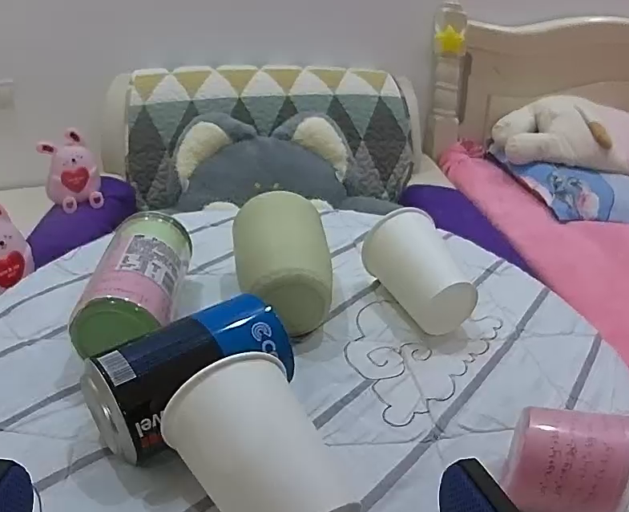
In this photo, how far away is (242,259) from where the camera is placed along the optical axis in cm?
36.7

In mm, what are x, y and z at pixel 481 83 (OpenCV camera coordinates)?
(471, -478, 1256)

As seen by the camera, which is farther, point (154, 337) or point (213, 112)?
point (213, 112)

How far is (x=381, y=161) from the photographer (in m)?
1.13

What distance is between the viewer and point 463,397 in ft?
1.02

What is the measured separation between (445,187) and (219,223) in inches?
28.20

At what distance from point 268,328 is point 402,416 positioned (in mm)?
103

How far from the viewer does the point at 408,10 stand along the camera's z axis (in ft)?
3.84

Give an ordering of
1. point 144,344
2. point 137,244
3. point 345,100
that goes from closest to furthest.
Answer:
point 144,344 → point 137,244 → point 345,100

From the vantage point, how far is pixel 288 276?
0.34 meters

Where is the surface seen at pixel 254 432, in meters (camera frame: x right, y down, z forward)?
(-0.025, 0.076, 0.204)

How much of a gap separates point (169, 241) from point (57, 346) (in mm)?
117

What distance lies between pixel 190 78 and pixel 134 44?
8.18 inches

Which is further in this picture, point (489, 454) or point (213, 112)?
point (213, 112)

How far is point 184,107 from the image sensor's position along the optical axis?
1.06 meters

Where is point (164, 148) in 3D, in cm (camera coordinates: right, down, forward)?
(-32.6, -24.7, 105.2)

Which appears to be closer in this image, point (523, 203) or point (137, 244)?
point (137, 244)

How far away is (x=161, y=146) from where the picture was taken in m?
1.05

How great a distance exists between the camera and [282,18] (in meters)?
1.16

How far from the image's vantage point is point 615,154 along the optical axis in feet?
3.66

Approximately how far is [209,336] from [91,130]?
119.0cm

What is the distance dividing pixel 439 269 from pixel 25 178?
4.356 feet

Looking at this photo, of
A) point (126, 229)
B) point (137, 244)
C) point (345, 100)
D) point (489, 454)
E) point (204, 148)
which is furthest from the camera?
point (345, 100)
